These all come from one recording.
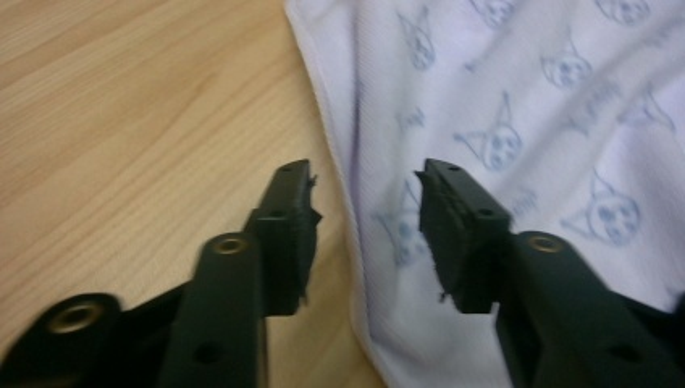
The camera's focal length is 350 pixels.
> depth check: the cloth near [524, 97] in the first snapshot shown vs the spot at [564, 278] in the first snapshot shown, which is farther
cloth near [524, 97] in the first snapshot shown
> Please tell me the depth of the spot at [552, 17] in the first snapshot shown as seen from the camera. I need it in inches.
6.5
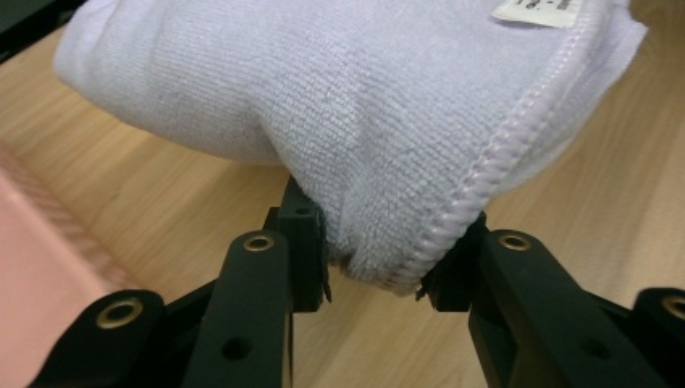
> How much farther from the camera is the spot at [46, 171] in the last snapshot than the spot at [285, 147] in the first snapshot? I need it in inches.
4.4
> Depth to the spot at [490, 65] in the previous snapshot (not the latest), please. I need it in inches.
6.0
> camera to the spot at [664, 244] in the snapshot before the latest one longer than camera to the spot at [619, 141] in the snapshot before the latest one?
No
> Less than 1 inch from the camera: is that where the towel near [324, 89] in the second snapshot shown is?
No
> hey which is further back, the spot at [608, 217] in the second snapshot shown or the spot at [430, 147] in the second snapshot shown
spot at [608, 217] in the second snapshot shown
